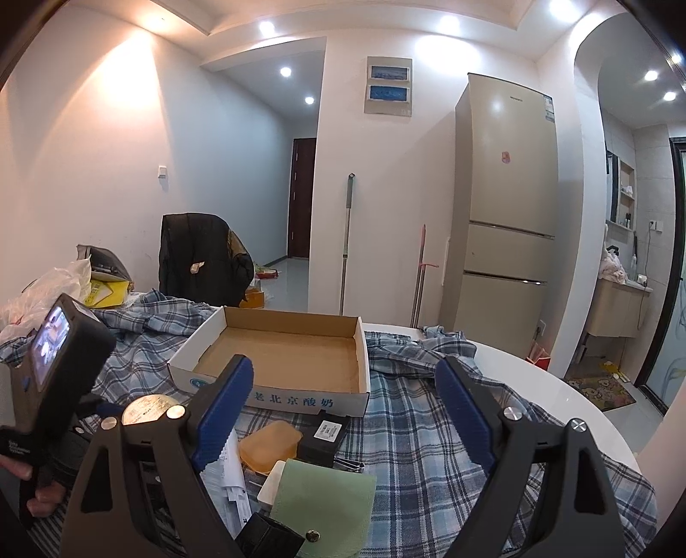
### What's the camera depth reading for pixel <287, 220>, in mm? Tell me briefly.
From where the picture was taken, pixel <287, 220> is about 4559 mm away.

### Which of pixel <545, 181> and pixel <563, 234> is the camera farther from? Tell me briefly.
Between pixel <545, 181> and pixel <563, 234>, the more distant from the lens is pixel <563, 234>.

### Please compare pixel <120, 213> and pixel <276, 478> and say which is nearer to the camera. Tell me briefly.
Comparing pixel <120, 213> and pixel <276, 478>, the smaller distance from the camera belongs to pixel <276, 478>.

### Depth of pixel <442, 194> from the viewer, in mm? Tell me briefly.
In this image, the depth of pixel <442, 194> is roughly 1567 mm.

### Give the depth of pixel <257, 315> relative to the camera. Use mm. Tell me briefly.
Measured from the camera, pixel <257, 315> is 432 mm away.

